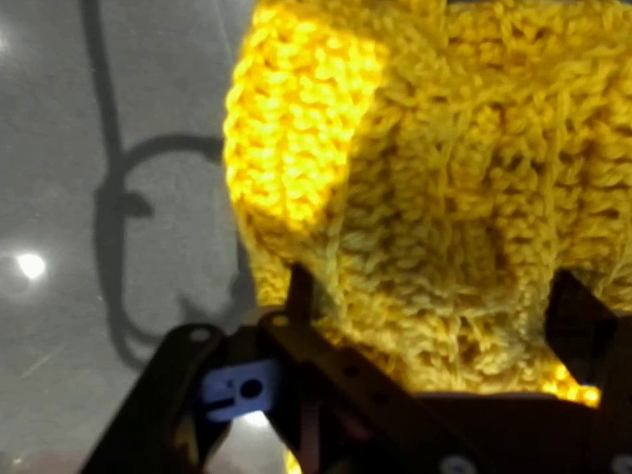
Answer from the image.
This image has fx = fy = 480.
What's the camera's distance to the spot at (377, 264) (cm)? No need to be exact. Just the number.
13

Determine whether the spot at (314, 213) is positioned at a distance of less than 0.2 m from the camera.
Yes

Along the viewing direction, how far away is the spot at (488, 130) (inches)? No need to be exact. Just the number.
5

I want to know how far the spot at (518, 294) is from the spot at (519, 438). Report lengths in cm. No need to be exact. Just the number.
5

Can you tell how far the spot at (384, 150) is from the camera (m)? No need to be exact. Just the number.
0.13

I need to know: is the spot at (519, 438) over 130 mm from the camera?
No

